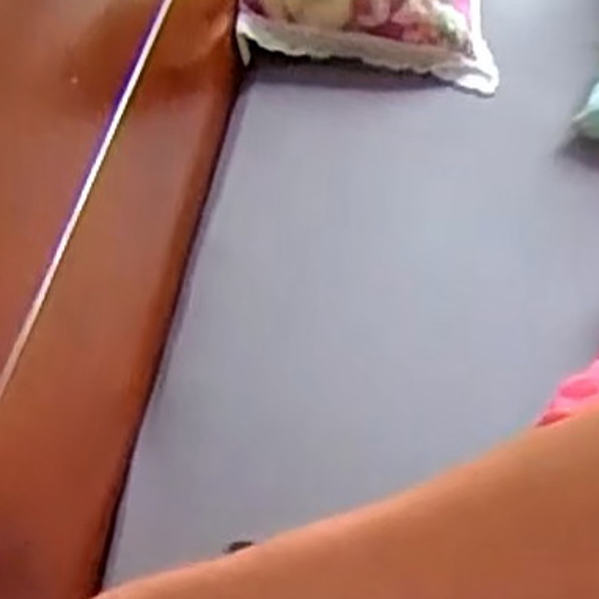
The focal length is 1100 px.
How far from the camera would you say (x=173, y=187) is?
0.809 metres

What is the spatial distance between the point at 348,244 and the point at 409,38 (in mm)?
264

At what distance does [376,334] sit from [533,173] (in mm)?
205

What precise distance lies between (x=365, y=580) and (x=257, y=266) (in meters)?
0.519

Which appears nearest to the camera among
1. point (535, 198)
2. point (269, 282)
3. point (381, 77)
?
point (269, 282)

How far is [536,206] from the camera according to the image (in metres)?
0.864

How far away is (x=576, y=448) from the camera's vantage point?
267 millimetres

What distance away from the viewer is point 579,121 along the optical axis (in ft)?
3.037

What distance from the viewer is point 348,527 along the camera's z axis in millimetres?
282

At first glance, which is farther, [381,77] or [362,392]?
[381,77]

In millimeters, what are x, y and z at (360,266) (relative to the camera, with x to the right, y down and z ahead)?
(46, -24, 819)

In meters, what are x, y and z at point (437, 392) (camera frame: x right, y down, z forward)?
(0.102, 0.068, 0.797)

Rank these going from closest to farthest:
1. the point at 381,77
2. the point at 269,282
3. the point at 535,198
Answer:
the point at 269,282, the point at 535,198, the point at 381,77

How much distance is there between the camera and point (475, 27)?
101.6 centimetres

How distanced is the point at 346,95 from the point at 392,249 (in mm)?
212

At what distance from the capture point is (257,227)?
2.626ft

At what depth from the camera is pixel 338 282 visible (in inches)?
31.71

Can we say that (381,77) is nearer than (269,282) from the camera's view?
No

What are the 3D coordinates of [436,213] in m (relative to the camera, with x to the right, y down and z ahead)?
(0.107, -0.067, 0.851)

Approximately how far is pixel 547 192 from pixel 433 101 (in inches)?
6.75

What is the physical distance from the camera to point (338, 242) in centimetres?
82.1

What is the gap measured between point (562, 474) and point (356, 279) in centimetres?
54.8
